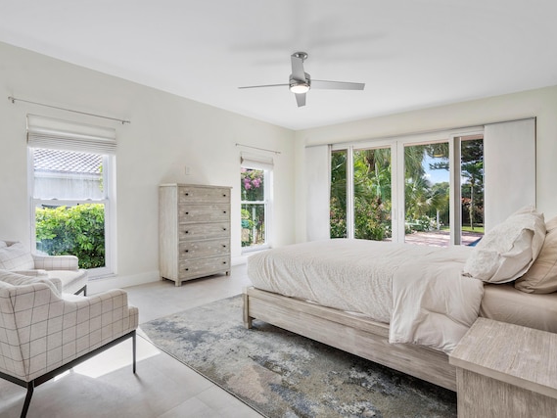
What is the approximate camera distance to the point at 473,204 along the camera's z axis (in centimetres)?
483

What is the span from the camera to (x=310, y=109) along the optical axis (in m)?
5.17

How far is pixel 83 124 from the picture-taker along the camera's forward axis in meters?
3.52

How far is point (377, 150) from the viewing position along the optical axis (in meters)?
5.78

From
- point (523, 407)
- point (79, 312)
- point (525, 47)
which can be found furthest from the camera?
point (525, 47)

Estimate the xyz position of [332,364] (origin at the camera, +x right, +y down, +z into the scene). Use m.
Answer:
(0.37, 1.07, 2.18)

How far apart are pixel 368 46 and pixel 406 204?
310 cm

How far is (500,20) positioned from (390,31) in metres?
0.86

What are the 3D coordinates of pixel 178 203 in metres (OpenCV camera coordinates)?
(-1.31, -0.08, 4.04)

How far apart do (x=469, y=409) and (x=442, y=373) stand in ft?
2.20

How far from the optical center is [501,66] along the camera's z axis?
361 centimetres

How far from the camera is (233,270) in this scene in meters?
5.07

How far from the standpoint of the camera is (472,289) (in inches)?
64.7

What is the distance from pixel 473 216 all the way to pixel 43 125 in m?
5.71

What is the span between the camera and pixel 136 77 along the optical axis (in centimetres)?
383

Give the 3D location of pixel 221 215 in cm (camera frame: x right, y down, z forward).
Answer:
(-85, 10, 463)

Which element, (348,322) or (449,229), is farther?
(449,229)

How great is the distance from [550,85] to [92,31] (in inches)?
211

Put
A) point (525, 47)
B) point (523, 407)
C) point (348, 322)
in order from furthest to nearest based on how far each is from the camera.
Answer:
point (525, 47), point (348, 322), point (523, 407)

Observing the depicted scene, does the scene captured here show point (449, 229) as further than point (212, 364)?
Yes

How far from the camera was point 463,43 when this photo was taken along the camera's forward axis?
10.0 ft

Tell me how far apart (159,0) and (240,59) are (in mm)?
1095

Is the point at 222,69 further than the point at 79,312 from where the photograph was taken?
Yes
